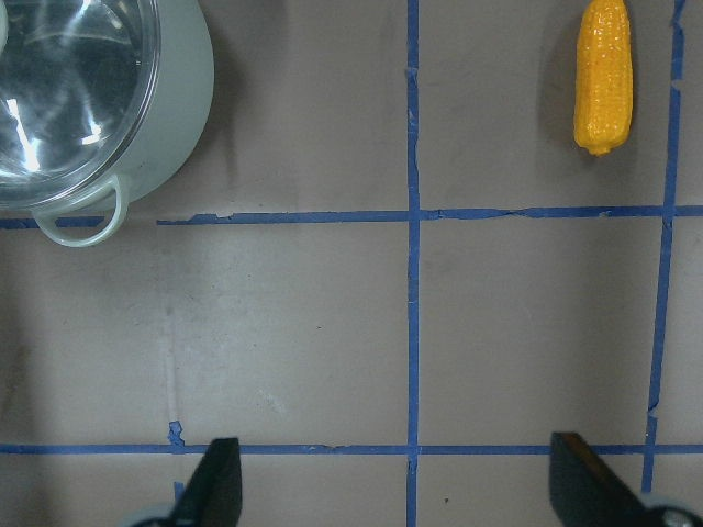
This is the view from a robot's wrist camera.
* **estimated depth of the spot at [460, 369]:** 50.0 cm.
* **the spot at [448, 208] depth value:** 47.9 cm.
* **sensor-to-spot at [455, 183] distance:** 47.5 cm.
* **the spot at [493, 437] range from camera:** 50.9 cm.
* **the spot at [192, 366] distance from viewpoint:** 51.0 cm.
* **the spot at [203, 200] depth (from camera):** 48.6 cm.
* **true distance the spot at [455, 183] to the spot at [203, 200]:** 23.9 cm.
